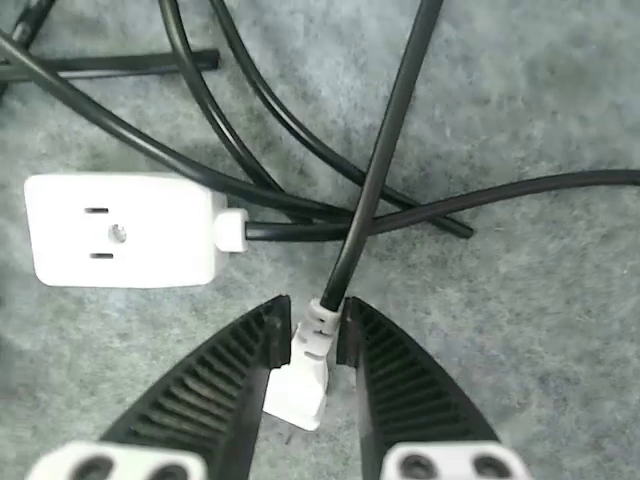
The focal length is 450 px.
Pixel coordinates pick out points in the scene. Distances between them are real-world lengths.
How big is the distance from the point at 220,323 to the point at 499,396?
9.0cm

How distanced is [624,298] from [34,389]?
0.19 metres

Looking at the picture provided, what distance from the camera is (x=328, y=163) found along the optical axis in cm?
12.9

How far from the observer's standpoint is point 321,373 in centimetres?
12.7

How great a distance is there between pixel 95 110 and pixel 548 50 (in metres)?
0.12

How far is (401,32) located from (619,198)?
0.252 feet

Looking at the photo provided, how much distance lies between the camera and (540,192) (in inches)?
4.86

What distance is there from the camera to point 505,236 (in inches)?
5.17

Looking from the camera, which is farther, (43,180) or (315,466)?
(315,466)

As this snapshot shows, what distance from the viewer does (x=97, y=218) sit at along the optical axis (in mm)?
115

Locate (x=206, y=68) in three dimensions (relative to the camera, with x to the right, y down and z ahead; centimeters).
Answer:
(-3.4, -4.8, 12.5)

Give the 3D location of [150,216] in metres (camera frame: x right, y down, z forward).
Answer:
(-0.046, -0.006, 0.115)

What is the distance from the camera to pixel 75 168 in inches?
5.29

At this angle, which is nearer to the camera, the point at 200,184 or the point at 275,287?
the point at 200,184

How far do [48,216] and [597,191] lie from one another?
14.8 cm

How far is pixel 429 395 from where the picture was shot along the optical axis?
91 millimetres

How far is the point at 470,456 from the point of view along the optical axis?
0.07 m

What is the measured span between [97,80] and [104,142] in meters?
0.02

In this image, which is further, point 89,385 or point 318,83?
point 89,385

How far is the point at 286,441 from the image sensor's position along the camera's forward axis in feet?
0.49

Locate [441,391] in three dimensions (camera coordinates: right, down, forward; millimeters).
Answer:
(23, 31, 93)
